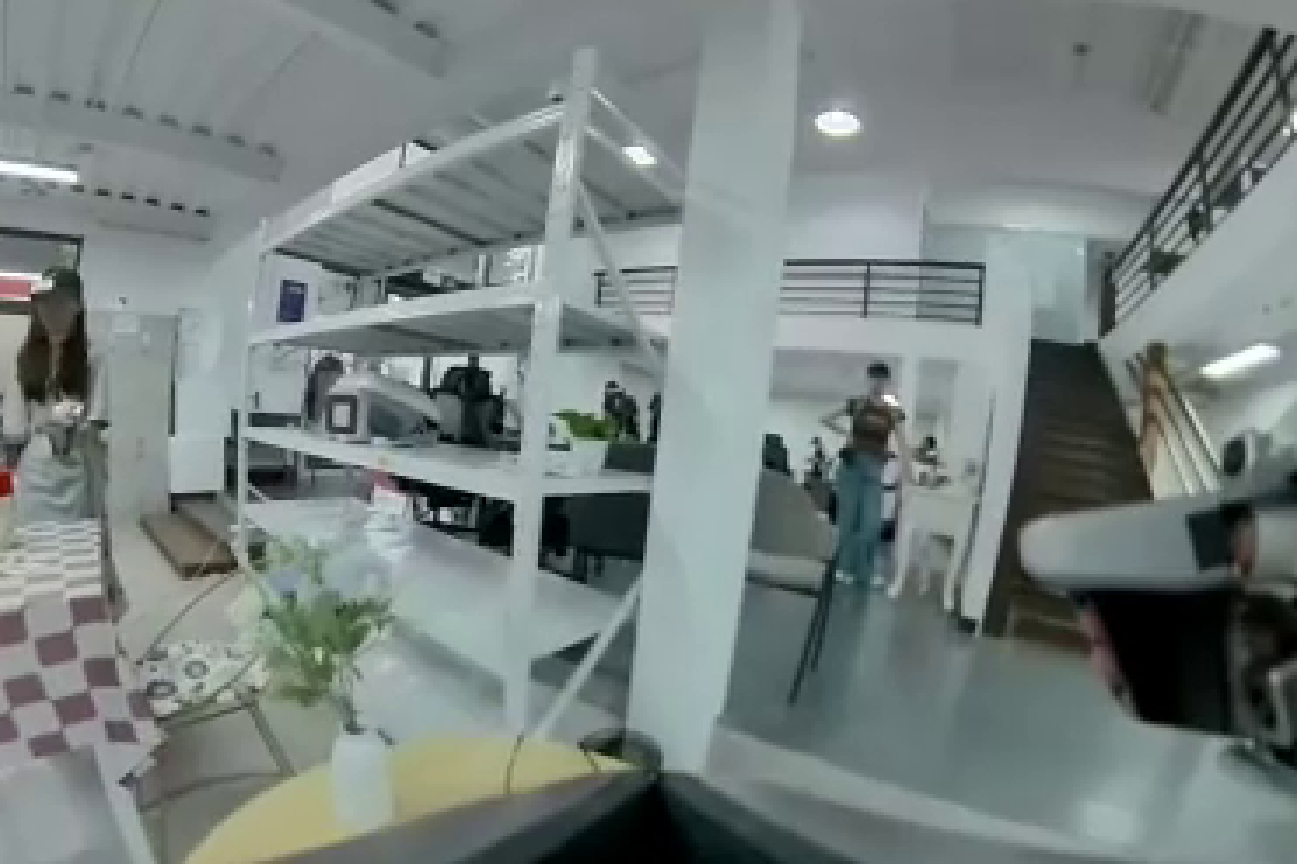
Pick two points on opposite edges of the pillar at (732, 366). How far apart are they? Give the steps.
Real size ≈ 28.7 cm
Edges: (670, 360), (771, 370)
Size in the image = sqrt((771 - 670)^2 + (370 - 360)^2) = 101 px
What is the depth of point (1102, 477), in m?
3.538
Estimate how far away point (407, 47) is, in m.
1.762
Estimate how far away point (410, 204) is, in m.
1.556
